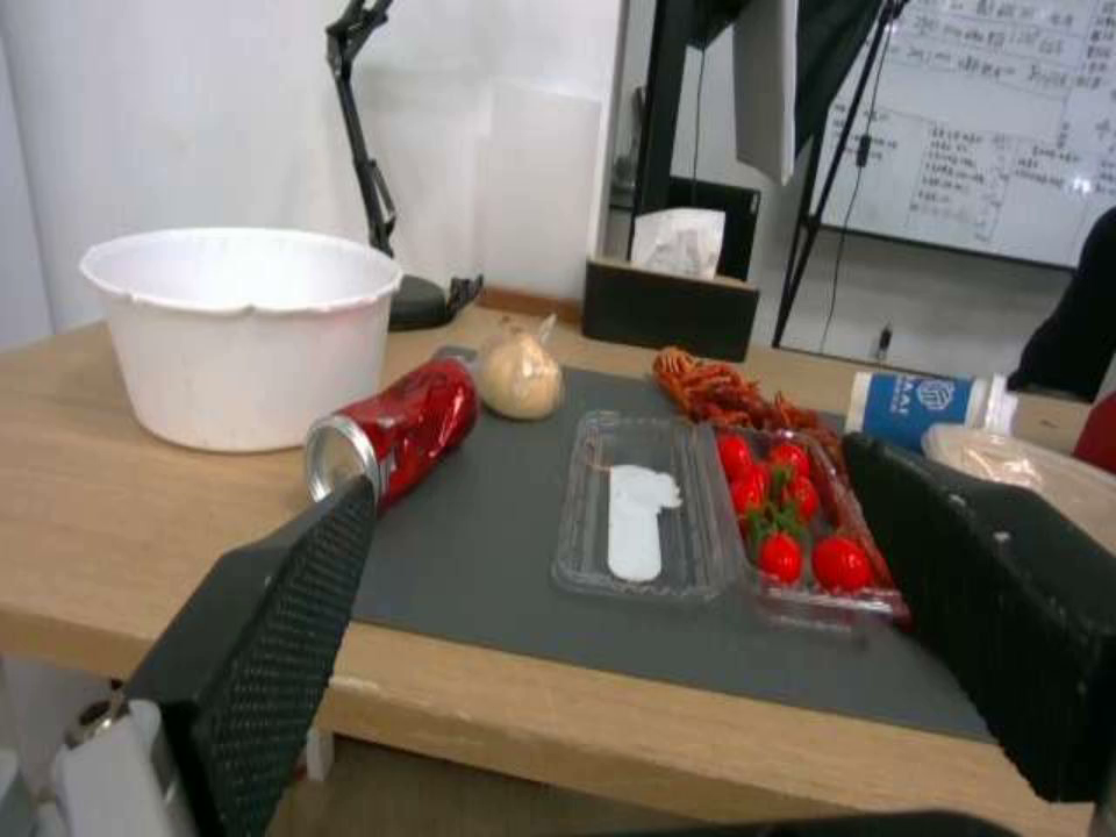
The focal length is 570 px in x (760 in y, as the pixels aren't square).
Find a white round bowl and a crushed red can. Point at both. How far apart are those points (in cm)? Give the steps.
White round bowl: pixel (250, 333), depth: about 37.9 cm
Crushed red can: pixel (390, 437), depth: about 35.7 cm
Difference across the image: about 11.4 cm
Depth difference = 37.9 - 35.7 = 2.2 cm
Distance = sqrt(difference across the image^2 + depth difference^2) = sqrt(11.4^2 + 2.2^2) = 11.6 cm
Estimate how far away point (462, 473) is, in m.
0.436
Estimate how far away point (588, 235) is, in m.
0.813
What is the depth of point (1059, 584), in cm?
7.2
